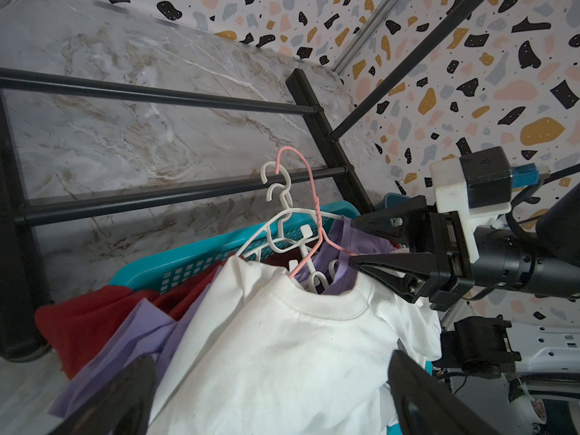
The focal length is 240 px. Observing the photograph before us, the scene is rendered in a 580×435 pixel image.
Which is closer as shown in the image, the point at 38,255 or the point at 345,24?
the point at 38,255

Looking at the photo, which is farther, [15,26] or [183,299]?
[15,26]

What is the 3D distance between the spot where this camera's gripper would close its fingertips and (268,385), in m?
0.098

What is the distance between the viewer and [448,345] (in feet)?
1.579

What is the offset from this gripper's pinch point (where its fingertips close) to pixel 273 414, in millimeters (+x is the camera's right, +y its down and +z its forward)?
(-5, 76, 74)

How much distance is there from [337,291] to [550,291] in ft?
0.629

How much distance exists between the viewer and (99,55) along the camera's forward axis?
0.356m

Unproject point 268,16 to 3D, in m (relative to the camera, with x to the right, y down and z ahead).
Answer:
(-0.055, -0.452, 0.603)

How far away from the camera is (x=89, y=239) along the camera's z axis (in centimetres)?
25.8

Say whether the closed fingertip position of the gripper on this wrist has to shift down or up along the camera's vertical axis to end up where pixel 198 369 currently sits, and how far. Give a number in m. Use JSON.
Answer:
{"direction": "down", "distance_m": 0.041}

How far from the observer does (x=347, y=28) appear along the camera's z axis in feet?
2.480

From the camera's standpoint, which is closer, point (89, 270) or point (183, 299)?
point (183, 299)

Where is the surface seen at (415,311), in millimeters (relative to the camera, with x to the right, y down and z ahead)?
(131, 93, 264)

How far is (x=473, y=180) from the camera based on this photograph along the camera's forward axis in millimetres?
191

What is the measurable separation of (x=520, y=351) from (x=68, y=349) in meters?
0.590

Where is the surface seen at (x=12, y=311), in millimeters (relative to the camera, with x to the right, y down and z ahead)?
(-226, 71, 178)

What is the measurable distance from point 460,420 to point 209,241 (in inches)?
8.33

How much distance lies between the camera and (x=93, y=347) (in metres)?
0.158

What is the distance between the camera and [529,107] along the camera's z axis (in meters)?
0.607

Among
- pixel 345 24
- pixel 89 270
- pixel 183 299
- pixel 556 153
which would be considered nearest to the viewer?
pixel 183 299

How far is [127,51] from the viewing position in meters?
0.390

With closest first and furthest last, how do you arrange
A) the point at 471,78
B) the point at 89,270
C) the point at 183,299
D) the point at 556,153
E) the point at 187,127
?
the point at 183,299 < the point at 89,270 < the point at 187,127 < the point at 556,153 < the point at 471,78

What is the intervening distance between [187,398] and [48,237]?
22.9cm

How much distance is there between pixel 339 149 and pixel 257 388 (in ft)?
1.658

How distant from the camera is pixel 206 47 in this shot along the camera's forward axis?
1.682 ft

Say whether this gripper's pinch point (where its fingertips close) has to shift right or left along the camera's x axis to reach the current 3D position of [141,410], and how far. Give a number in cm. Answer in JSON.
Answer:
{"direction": "left", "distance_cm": 4.3}

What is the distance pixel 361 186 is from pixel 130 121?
45.2 cm
